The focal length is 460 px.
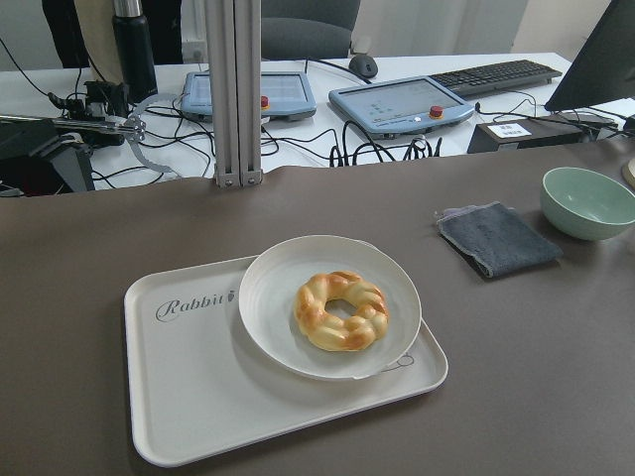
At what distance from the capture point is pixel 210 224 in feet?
2.019

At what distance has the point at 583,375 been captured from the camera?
0.490 metres

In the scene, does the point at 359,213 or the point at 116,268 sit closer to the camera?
the point at 116,268

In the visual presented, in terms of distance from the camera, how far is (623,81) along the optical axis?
0.926m

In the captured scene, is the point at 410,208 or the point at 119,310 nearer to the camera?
the point at 119,310

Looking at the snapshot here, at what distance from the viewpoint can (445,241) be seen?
2.078 feet

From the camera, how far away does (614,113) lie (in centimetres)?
119.5

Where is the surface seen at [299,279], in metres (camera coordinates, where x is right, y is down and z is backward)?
(-0.022, 0.046, -0.548)

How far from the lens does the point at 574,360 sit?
1.652ft

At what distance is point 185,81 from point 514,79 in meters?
0.881

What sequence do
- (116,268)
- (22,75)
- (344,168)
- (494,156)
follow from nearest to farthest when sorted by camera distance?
(116,268) < (344,168) < (494,156) < (22,75)

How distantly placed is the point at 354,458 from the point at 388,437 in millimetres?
38

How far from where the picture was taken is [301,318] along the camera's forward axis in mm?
480

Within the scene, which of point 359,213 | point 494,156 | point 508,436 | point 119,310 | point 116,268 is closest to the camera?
point 508,436

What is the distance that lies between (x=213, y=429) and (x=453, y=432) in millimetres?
220

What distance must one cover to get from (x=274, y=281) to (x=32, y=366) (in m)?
0.254

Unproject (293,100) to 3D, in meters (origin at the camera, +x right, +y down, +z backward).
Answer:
(-0.058, -0.325, -1.070)

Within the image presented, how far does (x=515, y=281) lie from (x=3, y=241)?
25.07 inches

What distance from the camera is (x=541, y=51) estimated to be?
2224 mm

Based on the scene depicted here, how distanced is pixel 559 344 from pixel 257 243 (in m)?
0.375

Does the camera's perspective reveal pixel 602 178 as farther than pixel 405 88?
No

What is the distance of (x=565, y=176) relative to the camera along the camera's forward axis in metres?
0.699

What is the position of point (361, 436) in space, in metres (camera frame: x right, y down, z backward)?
(0.040, 0.178, -0.419)
